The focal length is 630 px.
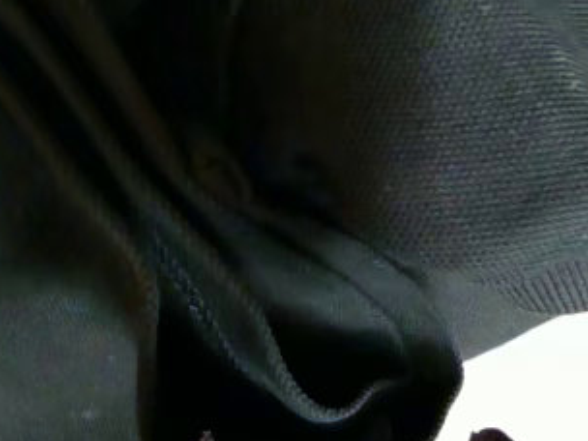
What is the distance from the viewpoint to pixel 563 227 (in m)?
0.08

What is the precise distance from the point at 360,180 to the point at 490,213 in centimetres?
1.7

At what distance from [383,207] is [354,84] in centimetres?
1.6

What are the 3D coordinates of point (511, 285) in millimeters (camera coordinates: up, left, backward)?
(-9, -31, -87)

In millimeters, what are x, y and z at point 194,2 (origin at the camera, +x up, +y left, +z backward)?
(30, 14, -89)

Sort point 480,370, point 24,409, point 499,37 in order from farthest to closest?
1. point 480,370
2. point 24,409
3. point 499,37

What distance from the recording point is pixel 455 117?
77mm

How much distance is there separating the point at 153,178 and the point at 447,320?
0.241 feet

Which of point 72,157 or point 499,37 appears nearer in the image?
point 499,37

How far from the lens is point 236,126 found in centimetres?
9.2

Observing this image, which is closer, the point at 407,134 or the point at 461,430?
the point at 407,134

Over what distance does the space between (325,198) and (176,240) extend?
2.6 centimetres

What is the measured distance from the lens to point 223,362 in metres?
0.11

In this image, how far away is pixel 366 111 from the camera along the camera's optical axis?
0.08 m

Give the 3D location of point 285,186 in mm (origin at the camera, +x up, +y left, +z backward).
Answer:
(5, 1, -92)

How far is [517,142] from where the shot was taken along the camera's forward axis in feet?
0.25

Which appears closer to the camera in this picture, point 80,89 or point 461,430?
point 80,89

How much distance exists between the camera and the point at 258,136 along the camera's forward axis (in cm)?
9.0

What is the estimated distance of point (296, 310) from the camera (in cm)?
11.2

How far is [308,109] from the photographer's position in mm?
83

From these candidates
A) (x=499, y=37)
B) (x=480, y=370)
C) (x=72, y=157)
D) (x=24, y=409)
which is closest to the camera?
(x=499, y=37)

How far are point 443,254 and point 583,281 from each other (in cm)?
2.3
